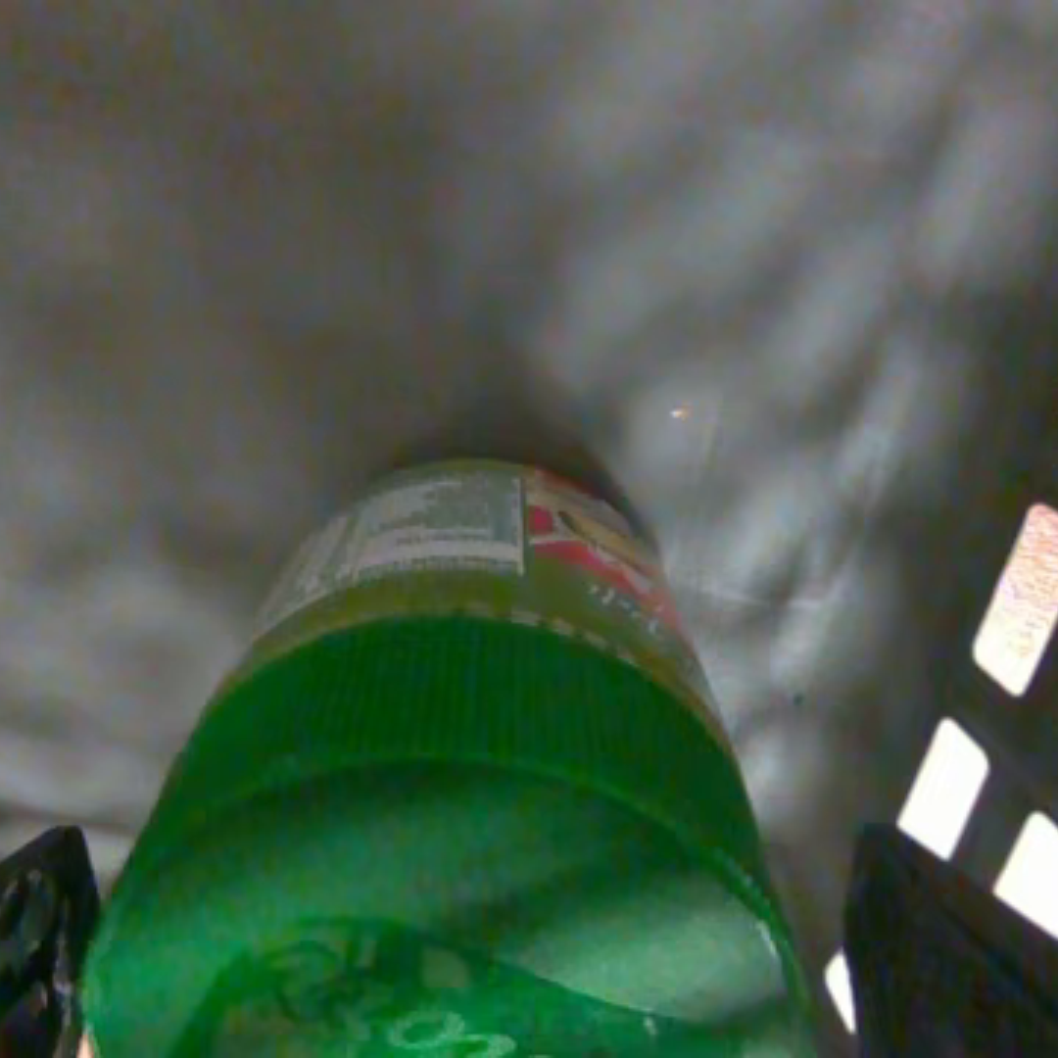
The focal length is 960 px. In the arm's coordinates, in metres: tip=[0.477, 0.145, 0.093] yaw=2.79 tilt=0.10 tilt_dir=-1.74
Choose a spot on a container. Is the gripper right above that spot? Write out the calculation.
Container: at (445, 871)
Going straight down, the gripper lands at: (477, 876)
Offset right in the picture ~ -0.002 m
Offset up in the picture ~ 0.013 m
Picture right, in the arm's axes = (cos(yaw), sin(yaw)) = (cos(2.79), sin(2.79)) = (-0.939, 0.344)
Picture up, in the arm's axes = (-sin(yaw), cos(yaw)) = (-0.344, -0.939)
Move = offset right * picture right + offset up * picture up = -0.002 * (-0.939, 0.344) + 0.013 * (-0.344, -0.939) = (-0.003, -0.013) m
Goal = tip + move = (0.477, 0.145) + (-0.003, -0.013) = (0.474, 0.132) m
Length of the move = sqrt((-0.003)**2 + (-0.013)**2) = 0.013 m
Lined up (within 0.02 m)? 0.013 < 0.02, so yes
